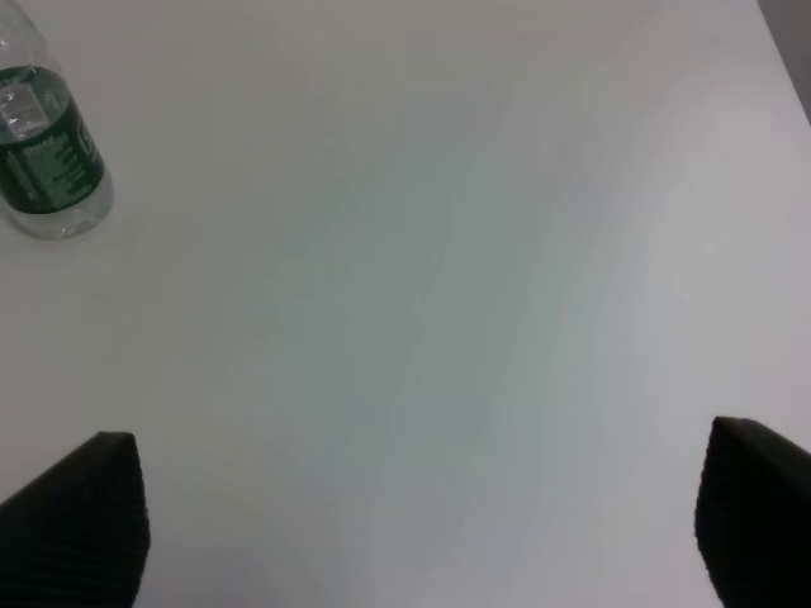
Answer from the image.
finger alignment to the bottle at pixel (47, 164): 163 millimetres to the left / 2 millimetres up.
fingertips to the bottle at pixel (47, 164) along approach axis: 247 millimetres.
